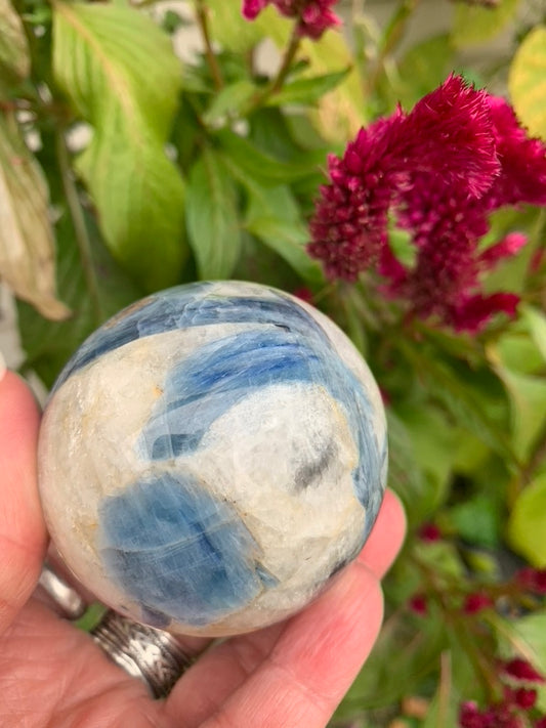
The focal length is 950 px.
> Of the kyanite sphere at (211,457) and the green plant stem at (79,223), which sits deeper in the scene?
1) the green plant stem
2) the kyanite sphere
1
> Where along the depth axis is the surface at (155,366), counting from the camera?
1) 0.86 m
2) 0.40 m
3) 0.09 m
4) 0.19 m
4
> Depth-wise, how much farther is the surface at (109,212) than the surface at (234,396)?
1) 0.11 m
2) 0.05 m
2
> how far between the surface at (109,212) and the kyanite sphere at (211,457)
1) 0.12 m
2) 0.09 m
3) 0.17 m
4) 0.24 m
2
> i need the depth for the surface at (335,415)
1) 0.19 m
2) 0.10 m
1
